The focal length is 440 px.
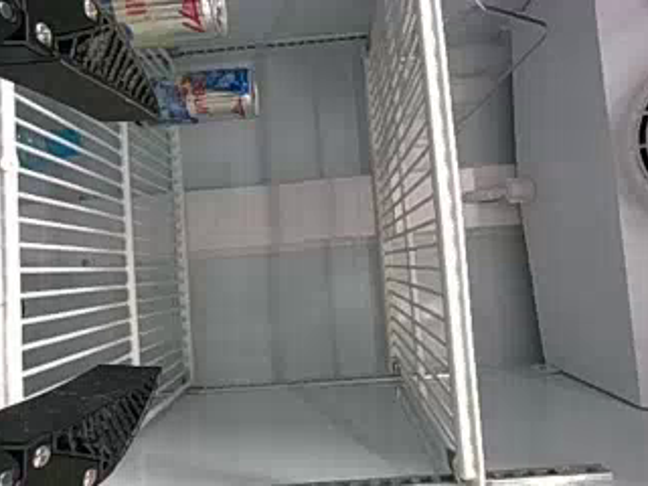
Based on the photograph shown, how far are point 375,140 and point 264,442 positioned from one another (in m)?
0.400

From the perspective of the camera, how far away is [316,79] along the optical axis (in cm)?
62.5

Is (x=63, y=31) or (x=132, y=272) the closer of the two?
(x=63, y=31)

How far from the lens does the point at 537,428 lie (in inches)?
14.99

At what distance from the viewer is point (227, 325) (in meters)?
0.613

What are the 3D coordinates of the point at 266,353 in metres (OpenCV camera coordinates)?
(-0.080, 0.153, 0.609)

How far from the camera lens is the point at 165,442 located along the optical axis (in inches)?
16.41

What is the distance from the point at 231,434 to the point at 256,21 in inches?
18.83

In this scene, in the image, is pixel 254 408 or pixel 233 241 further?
pixel 233 241

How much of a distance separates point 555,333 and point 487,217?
168 millimetres

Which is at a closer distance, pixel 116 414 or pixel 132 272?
pixel 116 414

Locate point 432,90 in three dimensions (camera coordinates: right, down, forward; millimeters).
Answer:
(67, -95, 271)

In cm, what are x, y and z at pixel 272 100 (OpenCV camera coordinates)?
(-7.4, -20.4, 62.6)

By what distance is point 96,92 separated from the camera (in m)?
0.143

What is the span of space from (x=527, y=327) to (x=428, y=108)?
1.423 feet

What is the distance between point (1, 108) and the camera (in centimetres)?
27.6

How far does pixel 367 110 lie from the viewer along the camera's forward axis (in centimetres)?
62.1

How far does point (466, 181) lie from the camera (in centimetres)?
60.0

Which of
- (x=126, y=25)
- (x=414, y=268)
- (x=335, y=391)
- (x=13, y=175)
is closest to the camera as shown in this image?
(x=13, y=175)

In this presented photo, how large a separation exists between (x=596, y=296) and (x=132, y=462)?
47.0 centimetres

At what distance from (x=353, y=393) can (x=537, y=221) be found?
1.031ft

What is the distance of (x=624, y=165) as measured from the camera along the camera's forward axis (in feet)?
1.325

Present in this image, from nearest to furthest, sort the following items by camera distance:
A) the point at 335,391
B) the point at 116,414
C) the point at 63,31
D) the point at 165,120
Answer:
the point at 63,31 → the point at 116,414 → the point at 165,120 → the point at 335,391
